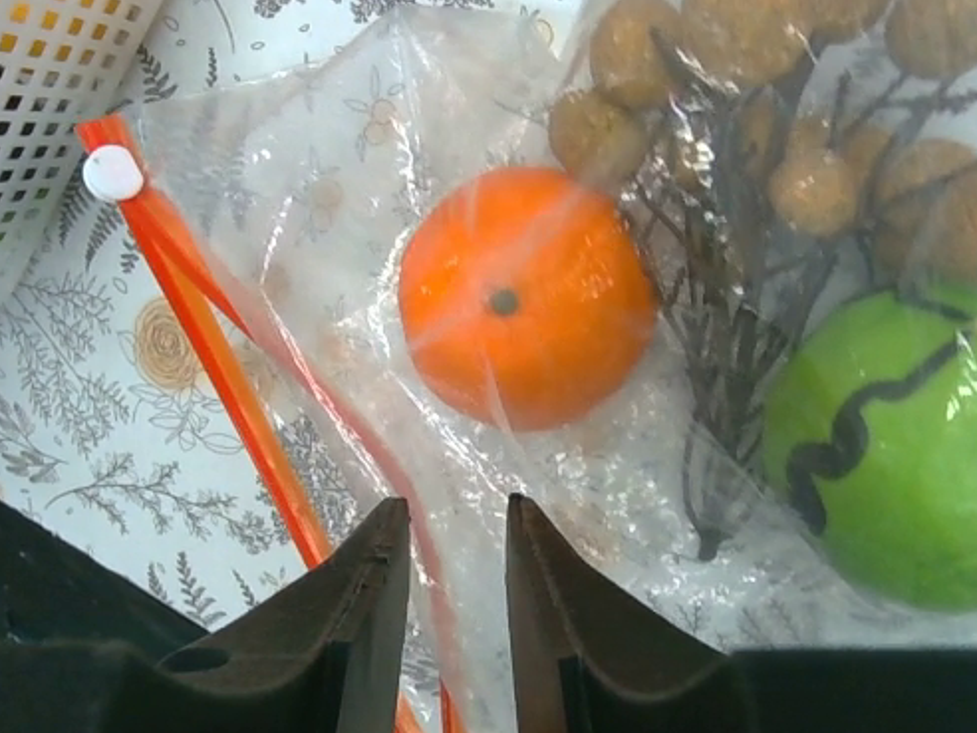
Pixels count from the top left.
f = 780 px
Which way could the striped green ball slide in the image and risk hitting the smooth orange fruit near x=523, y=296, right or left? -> Left.
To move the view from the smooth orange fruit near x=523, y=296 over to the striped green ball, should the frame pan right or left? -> Right.
